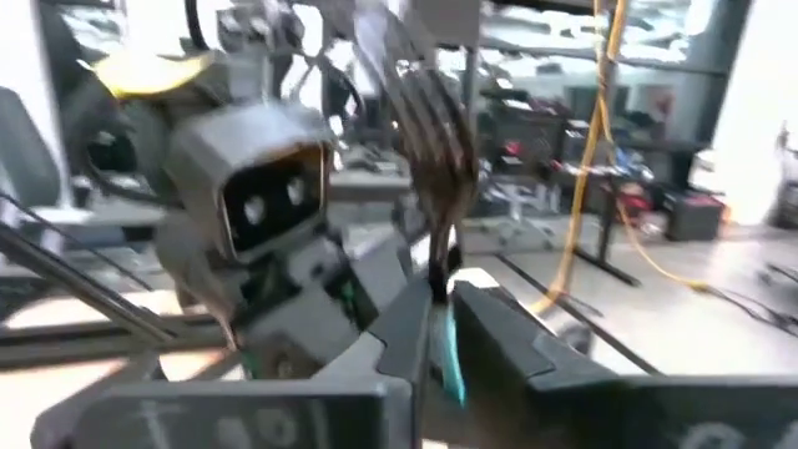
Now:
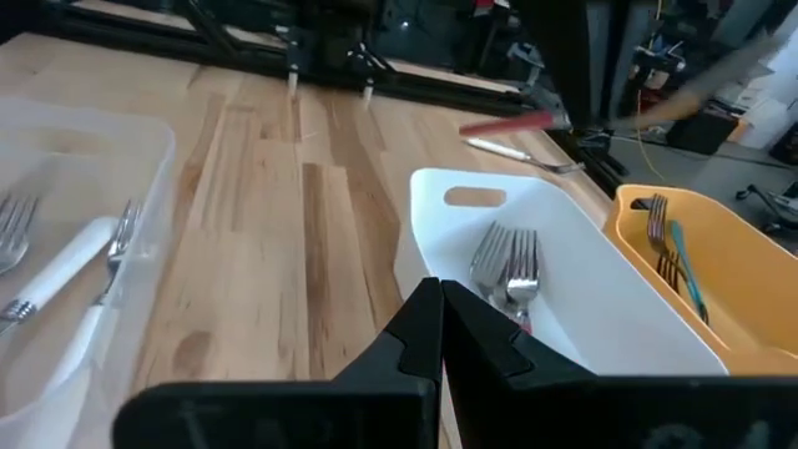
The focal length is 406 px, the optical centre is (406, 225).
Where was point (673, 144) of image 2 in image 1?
[672, 238]
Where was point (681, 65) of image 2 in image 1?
[646, 173]
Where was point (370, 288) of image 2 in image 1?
out of view
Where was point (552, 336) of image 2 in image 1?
out of view
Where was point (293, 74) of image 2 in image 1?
[232, 345]
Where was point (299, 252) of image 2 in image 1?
out of view
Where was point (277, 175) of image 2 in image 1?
out of view
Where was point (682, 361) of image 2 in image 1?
out of view
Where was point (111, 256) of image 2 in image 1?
out of view
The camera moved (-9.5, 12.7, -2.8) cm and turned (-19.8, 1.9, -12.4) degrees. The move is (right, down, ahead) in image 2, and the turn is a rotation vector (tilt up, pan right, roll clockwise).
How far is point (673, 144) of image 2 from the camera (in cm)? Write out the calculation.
Same point in image 1: (672, 238)
Lens distortion: small
With the camera's turn undone = (672, 238) rotated by (19.8, -1.9, 12.4) degrees = (666, 153)
Disparity in y = 153 - 144 = 9 px, too small to triangulate
Estimated depth ≈ 393.0 cm
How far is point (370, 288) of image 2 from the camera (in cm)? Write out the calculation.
Same point in image 1: out of view, so can't triangulate
Estimated depth ≈ 30.5 cm
